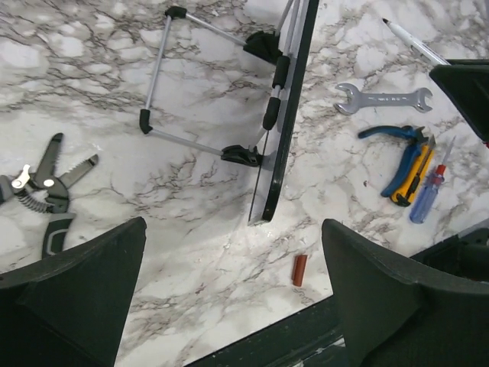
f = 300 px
Input: Given the gripper's current pointing direction, how far ahead of the fingertips is the wrench (centimeters)?
Output: 31.5 cm
Input: Is the wrench left or right of the robot hand?
Output: right
